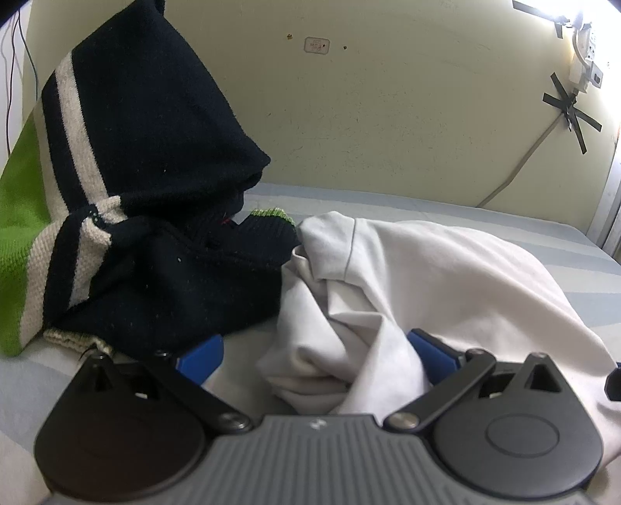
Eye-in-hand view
[INFO] the dark navy knit sweater at 155,202 or the crumpled white garment at 426,280 nearer camera: the crumpled white garment
[INFO] 3D dist the surface at 83,152 to the dark navy knit sweater at 155,202: 7.7 cm
[INFO] greater camera distance (the cream wall at 387,117, the surface at 406,252): the cream wall at 387,117
[INFO] the surface at 83,152 depth (from camera): 15.7 cm
[INFO] nearer to lens (the surface at 318,480 / the surface at 443,230): the surface at 318,480
